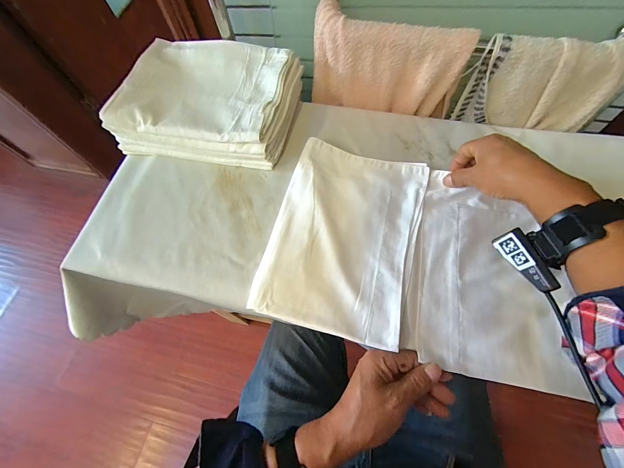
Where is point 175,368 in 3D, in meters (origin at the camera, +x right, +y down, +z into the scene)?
(-0.500, 0.493, 1.001)

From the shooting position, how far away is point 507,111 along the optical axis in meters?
0.467

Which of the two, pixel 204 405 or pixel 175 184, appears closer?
pixel 175 184

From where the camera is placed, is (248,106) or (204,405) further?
(204,405)

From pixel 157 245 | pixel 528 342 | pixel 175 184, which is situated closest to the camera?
pixel 528 342

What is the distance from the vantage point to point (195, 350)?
1.037 metres

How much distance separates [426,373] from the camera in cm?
29.9

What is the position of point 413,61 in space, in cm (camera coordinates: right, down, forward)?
(15.5, -26.4, 41.6)

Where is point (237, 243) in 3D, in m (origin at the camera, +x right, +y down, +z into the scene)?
(-0.108, 0.013, 0.397)

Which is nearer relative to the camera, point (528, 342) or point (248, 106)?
point (528, 342)

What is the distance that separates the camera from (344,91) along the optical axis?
1.659 ft

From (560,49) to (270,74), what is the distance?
40.9cm

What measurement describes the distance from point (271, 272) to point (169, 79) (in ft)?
1.299

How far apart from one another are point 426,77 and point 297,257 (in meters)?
0.348

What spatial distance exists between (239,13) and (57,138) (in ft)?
4.515

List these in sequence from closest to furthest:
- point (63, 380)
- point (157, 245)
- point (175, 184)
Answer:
point (157, 245) → point (175, 184) → point (63, 380)

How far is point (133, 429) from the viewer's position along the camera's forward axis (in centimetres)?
91.9

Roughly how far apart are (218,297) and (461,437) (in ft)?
1.423

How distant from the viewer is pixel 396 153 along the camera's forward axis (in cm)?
46.4

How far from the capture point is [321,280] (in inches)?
14.07

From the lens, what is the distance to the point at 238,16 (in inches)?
21.05

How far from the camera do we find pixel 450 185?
0.405 meters

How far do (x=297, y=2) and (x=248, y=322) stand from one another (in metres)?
0.947
